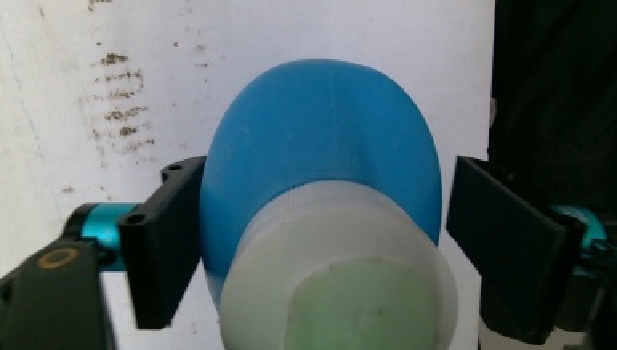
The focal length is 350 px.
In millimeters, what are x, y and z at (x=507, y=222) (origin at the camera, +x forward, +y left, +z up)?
(82, -46, -11)

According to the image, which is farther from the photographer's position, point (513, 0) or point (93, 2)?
point (513, 0)

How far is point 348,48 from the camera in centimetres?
21.9

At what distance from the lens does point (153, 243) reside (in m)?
0.070

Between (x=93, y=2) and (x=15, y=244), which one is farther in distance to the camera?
(x=15, y=244)

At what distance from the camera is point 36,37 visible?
0.207 metres

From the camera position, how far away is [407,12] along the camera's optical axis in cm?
21.6

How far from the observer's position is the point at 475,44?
0.223 m

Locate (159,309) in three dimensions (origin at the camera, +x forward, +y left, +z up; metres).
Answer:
(0.073, 0.032, -0.028)

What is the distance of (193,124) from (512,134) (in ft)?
0.795

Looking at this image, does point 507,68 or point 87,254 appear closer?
point 87,254

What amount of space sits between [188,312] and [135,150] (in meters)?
0.128

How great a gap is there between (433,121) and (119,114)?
20.7 cm

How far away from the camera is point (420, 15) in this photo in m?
0.217

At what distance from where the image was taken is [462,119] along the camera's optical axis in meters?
0.236

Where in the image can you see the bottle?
[321, 138]

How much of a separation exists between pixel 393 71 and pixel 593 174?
170 millimetres

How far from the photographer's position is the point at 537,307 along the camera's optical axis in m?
0.073
